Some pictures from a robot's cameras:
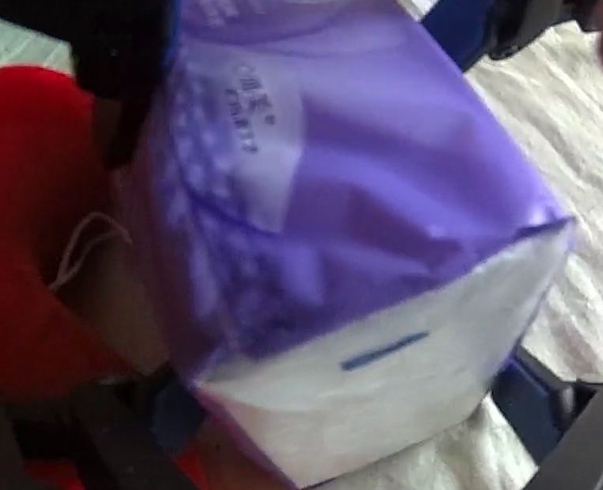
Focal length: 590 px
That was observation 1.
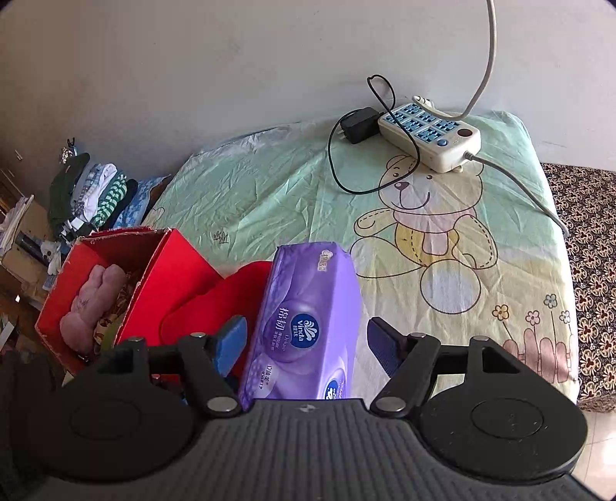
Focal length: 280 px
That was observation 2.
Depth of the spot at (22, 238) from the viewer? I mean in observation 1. Somewhere near 0.159m.
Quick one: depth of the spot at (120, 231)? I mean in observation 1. About 0.192m.
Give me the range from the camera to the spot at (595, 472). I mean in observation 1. The spot at (595, 472) sits about 0.068m away.
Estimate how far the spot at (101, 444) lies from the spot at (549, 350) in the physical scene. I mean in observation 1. Close to 0.117m.
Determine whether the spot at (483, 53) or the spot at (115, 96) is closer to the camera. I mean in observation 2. The spot at (483, 53) is closer to the camera.
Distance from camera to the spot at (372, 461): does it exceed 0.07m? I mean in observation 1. Yep.
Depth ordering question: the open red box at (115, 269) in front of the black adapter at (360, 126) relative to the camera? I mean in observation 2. Yep.
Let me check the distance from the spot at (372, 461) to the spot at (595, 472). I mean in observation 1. Straight line: 0.079m.
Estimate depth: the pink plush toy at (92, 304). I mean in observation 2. I'd estimate 0.325m.
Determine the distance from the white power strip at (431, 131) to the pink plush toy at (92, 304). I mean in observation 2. About 0.548m apart.
